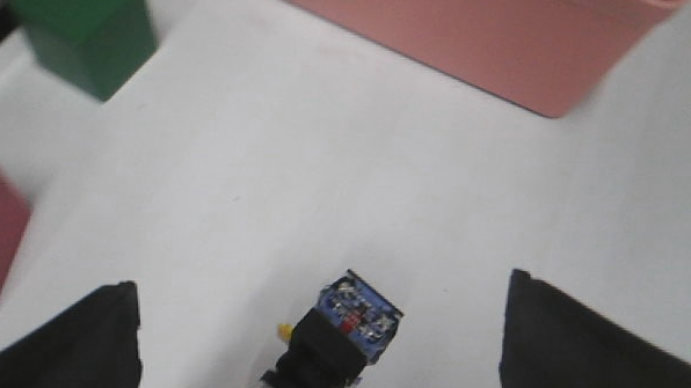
Aligning the claw with the pink bin at pixel (526, 16) in the gripper's frame takes 101 mm right and 53 mm up.
The axial distance from the jaws to the pink bin at pixel (526, 16) is 186 mm.
